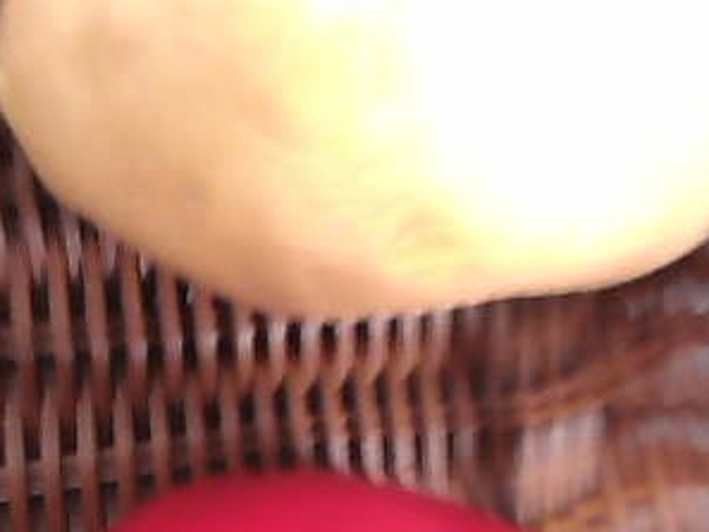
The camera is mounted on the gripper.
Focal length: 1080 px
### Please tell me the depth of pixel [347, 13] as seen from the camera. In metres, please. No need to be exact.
0.11 m

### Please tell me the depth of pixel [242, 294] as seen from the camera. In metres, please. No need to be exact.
0.13 m

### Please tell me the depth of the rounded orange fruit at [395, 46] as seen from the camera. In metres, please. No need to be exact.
0.11 m

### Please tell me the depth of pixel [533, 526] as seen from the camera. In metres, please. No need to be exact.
0.18 m

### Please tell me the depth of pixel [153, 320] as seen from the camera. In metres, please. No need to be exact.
0.17 m

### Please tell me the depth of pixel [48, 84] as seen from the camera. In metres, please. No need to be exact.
0.13 m

